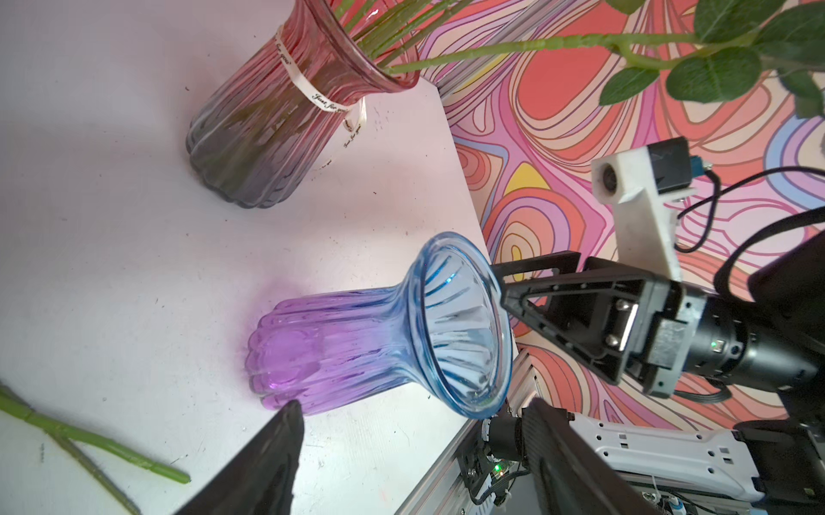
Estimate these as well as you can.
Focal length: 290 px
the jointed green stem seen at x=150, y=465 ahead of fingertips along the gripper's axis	6 cm
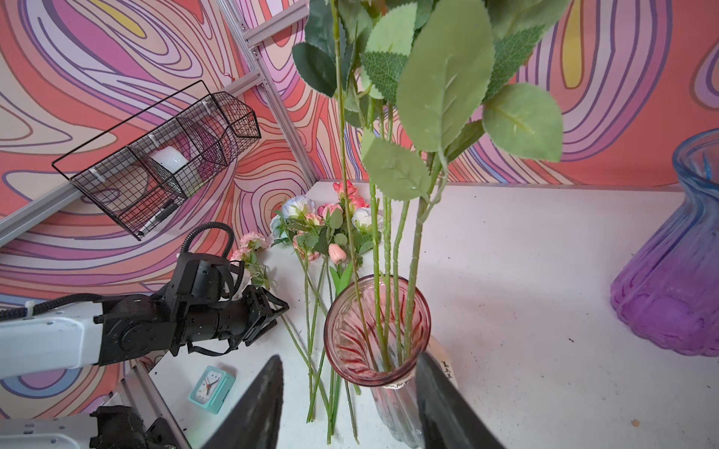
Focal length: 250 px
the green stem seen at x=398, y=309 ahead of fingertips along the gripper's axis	11 cm
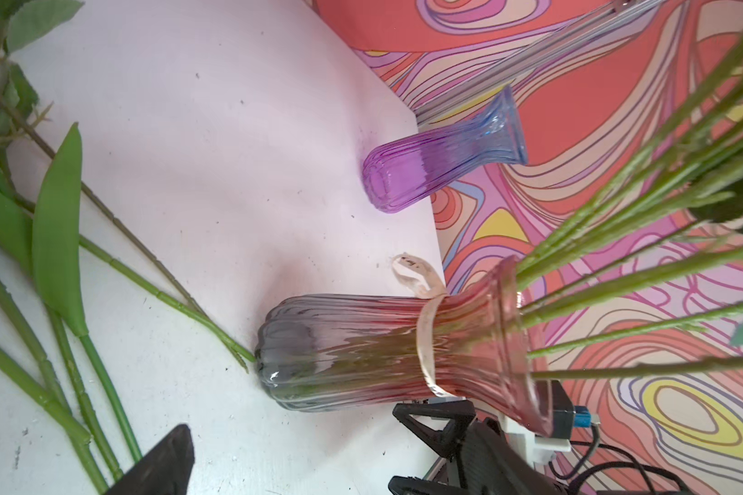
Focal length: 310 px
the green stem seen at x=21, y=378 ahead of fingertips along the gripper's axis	6 cm
